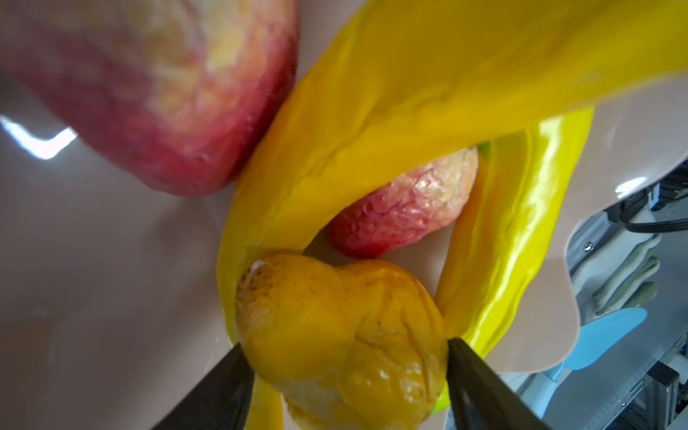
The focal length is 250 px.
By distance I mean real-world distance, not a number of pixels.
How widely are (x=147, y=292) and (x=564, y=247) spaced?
0.623 feet

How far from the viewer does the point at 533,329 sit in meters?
0.122

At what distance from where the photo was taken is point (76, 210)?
3.57 inches

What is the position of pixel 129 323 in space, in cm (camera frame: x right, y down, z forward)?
(-9.4, 4.5, 10.9)

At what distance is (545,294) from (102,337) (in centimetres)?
20.3

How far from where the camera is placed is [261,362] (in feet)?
0.223

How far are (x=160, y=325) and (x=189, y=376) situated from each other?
3.4cm

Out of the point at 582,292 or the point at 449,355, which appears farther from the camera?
the point at 582,292

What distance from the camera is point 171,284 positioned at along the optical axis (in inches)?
4.32

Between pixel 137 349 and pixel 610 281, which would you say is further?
pixel 610 281

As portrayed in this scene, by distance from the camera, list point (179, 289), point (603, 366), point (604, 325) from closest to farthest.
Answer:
point (179, 289) → point (604, 325) → point (603, 366)

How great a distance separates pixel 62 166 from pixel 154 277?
4.9cm

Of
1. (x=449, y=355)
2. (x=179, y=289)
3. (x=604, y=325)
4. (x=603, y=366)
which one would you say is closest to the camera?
(x=449, y=355)

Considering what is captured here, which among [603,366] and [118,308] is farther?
[603,366]

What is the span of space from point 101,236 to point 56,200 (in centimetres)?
1.7

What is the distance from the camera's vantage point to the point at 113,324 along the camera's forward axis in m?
0.107

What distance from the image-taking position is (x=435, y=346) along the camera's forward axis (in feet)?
0.248

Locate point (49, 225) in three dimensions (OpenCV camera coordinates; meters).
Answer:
(-0.107, 0.003, 0.089)

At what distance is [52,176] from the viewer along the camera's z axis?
85mm

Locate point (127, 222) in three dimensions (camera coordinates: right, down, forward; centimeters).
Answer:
(-8.5, 0.3, 9.7)

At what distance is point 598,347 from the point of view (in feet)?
0.809

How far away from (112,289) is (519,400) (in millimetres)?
148

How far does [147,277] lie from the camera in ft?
0.346
